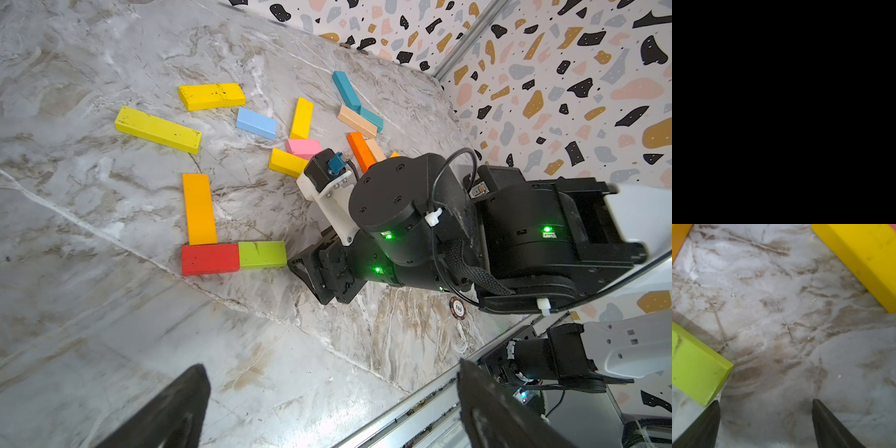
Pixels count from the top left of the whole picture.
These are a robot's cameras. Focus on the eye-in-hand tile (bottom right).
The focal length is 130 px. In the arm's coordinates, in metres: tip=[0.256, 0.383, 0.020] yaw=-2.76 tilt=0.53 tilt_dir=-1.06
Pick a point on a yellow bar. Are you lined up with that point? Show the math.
Yellow bar: at (875, 264)
Where the gripper would land: (767, 404)
Offset right in the image ≈ 0.073 m
Offset up in the image ≈ 0.096 m
Image right, in the arm's axes = (cos(yaw), sin(yaw)) = (cos(-2.76), sin(-2.76)) = (-0.928, -0.372)
Image up, in the arm's axes = (-sin(yaw), cos(yaw)) = (0.372, -0.928)
Move = offset right × image right + offset up × image up = 0.073 × (-0.928, -0.372) + 0.096 × (0.372, -0.928) = (-0.032, -0.116) m
Goal = tip + move = (0.256, 0.383) + (-0.032, -0.116) = (0.224, 0.267) m
Distance to move = √((-0.032)² + (-0.116)²) = 0.120 m
Lined up (within 0.02 m)? 0.120 ≥ 0.02, so no
